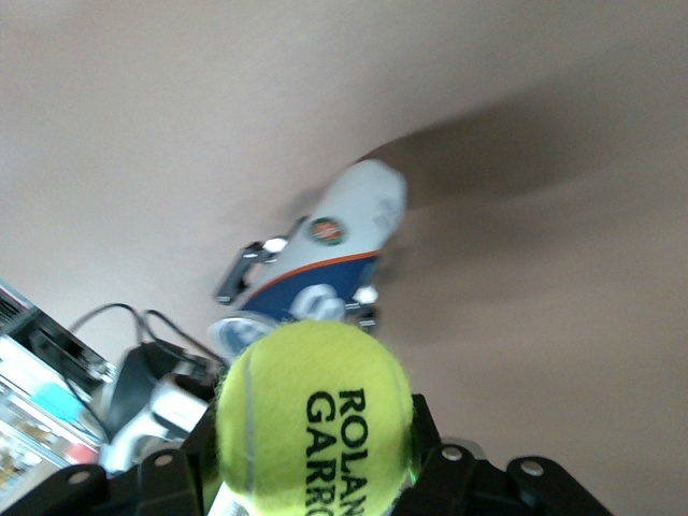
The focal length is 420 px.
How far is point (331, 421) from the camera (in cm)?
12.5
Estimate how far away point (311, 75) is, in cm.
36.6
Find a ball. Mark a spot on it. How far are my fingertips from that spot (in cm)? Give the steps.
Where the fingertips would meet: pixel (319, 411), depth: about 16.4 cm
Ball: pixel (316, 403), depth: about 12.6 cm
Ahead = object depth - fingertip depth = 12.6 - 16.4 = -3.8 cm
Right of the fingertips: about 0.2 cm
Down from the fingertips: about -1.6 cm
Distance = sqrt(ahead^2 + right^2 + down^2) = sqrt((-3.8)^2 + 0.2^2 + (-1.6)^2) = 4.1 cm
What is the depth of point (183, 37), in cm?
38.1
